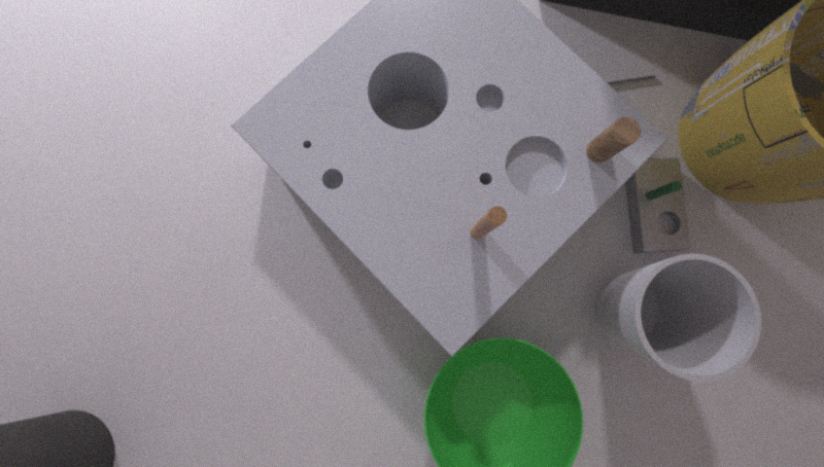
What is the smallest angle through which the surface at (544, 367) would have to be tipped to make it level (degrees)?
62
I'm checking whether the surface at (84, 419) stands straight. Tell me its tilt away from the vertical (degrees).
7
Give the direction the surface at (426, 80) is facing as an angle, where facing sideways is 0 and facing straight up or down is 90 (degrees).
0
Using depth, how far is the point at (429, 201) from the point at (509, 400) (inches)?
6
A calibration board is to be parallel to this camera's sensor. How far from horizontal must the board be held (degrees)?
7
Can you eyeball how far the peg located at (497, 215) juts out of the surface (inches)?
2
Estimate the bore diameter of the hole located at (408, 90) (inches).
2
